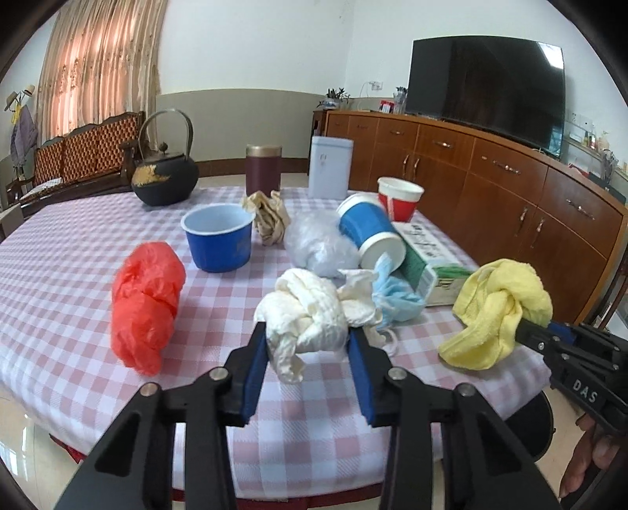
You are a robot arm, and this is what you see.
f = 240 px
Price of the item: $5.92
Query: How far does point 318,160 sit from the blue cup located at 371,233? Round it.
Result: 26 cm
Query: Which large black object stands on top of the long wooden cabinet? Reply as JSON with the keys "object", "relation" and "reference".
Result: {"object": "television", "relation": "on", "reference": "wooden cabinet"}
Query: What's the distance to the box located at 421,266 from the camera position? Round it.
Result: 22 cm
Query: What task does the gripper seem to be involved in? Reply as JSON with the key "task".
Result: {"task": "picking up or sorting items on a table"}
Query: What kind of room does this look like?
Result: A living or dining room
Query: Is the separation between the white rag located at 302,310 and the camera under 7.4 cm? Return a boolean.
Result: false
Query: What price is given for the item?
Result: The item's price is $5.92.
